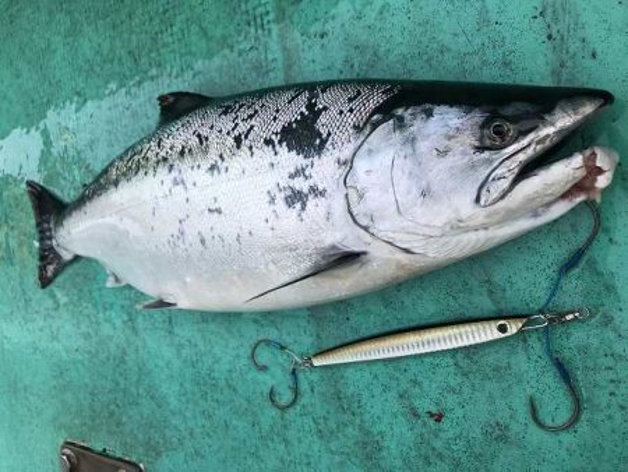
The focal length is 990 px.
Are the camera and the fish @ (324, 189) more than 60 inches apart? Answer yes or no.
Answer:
no
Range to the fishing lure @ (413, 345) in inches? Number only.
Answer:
34.7
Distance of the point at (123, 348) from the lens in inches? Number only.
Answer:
45.1
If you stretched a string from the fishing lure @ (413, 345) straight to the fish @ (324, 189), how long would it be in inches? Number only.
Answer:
6.8
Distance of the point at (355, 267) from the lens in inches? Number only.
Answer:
32.5
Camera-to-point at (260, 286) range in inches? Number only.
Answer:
34.6
